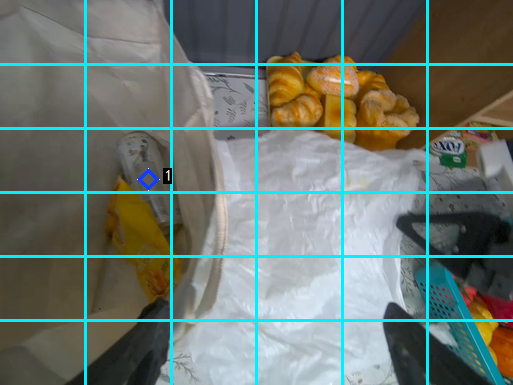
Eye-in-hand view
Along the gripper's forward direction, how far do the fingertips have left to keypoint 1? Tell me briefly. That'd be 233 mm.
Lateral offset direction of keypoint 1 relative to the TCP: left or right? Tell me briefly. Hmm, left.
